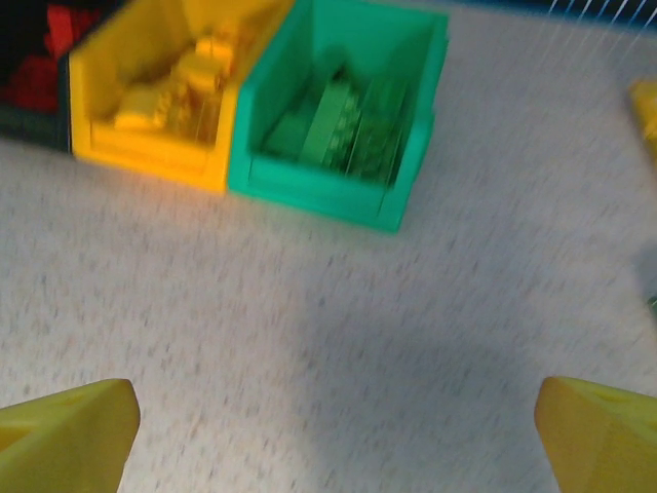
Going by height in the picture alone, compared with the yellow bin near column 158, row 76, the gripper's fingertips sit lower.
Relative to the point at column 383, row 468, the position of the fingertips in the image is higher.
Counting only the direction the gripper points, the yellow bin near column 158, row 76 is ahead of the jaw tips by 0.306 m.
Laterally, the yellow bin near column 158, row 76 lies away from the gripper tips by 0.151 m left.
